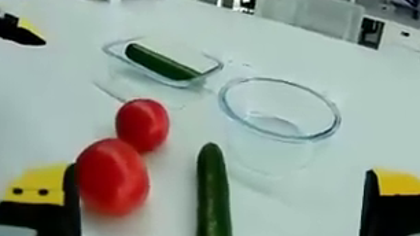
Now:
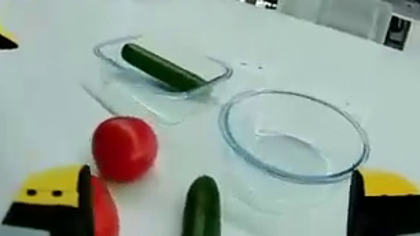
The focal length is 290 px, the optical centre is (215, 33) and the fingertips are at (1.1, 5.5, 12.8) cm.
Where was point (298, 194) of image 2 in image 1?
[289, 155]
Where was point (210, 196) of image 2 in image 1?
[217, 158]
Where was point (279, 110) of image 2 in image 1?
[266, 96]
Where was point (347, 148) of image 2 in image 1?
[321, 120]
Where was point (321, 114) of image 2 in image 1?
[301, 98]
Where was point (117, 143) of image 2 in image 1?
[138, 120]
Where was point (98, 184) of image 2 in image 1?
[125, 153]
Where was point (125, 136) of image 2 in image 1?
[145, 114]
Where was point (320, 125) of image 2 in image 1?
[301, 105]
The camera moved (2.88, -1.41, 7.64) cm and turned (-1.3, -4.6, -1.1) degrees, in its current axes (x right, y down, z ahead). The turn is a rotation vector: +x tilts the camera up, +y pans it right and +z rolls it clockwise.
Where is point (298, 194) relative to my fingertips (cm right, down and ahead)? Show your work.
In image 1: (289, 155)
Lens distortion: too large to triangulate
Depth by eye ≈ 27.4 cm
Right of the camera ≈ 9.1 cm
Down from the camera ≈ 17.7 cm
From the fingertips = (right, down, depth) - fingertips = (9.1, 17.7, 27.4) - (1.1, 5.5, 12.8) = (8.0, 12.2, 14.6) cm
Would closing now pinch that exact spot? no
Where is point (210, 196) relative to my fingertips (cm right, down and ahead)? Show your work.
In image 1: (217, 158)
Lens distortion: too large to triangulate
Depth by eye ≈ 22.9 cm
Right of the camera ≈ -0.5 cm
Down from the camera ≈ 14.6 cm
From the fingertips = (right, down, depth) - fingertips = (-0.5, 14.6, 22.9) - (1.1, 5.5, 12.8) = (-1.6, 9.1, 10.1) cm
Would closing now pinch that exact spot? no
